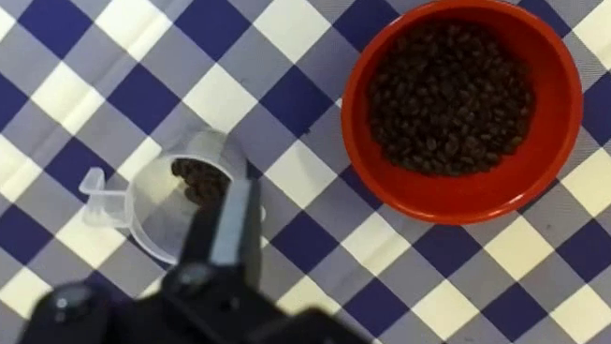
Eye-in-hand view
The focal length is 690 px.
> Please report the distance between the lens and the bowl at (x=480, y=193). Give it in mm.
The depth is 513 millimeters.
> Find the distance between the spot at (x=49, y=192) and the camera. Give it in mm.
562 millimeters, roughly.
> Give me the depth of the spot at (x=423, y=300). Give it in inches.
Its depth is about 23.2 inches.
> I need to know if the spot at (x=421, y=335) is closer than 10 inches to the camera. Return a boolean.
False
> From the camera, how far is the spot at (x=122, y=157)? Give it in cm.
It's roughly 54.8 centimeters from the lens.
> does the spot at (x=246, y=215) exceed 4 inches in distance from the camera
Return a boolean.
True
